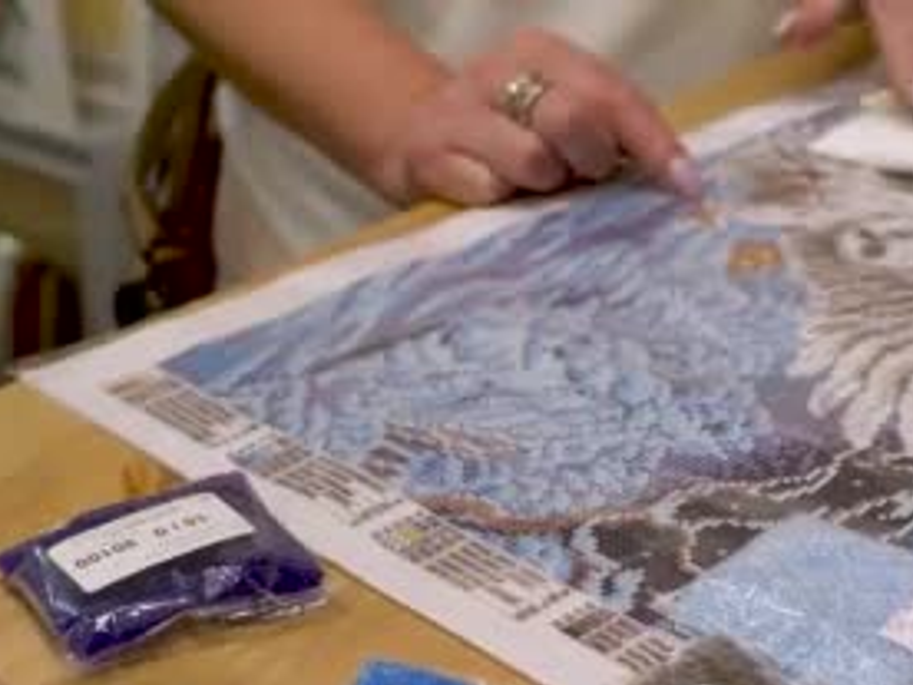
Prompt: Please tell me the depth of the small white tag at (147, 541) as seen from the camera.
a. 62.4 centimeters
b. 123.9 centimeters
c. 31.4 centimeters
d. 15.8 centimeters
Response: a. 62.4 centimeters

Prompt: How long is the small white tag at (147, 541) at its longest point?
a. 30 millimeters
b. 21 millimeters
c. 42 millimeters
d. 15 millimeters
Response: c. 42 millimeters

